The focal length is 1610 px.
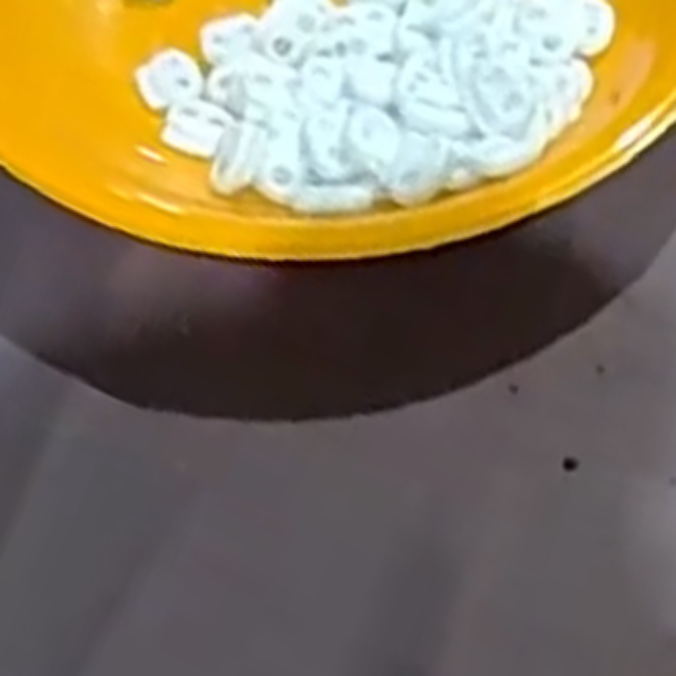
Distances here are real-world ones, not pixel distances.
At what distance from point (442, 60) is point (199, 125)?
0.246 feet

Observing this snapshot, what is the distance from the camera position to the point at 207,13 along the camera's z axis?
0.52 meters

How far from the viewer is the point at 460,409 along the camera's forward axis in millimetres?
428

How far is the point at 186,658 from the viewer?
39.1cm

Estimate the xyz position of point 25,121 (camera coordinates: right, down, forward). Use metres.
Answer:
(-0.091, -0.063, 0.472)

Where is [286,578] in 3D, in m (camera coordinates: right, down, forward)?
(-0.013, 0.060, 0.403)

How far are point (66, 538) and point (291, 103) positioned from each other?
0.14m

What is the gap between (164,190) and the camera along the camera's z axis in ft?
1.51

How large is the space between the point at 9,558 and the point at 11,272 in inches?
3.90

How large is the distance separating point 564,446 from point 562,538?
26 millimetres

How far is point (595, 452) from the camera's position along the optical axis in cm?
41.8

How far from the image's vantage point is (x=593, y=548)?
404mm

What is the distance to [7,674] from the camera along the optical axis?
395mm

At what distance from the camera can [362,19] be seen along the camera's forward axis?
0.50 m

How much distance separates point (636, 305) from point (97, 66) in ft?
0.60

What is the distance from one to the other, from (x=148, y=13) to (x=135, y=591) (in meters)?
0.20

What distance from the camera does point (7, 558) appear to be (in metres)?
0.41

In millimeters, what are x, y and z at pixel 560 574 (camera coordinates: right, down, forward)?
(56, 59, 401)
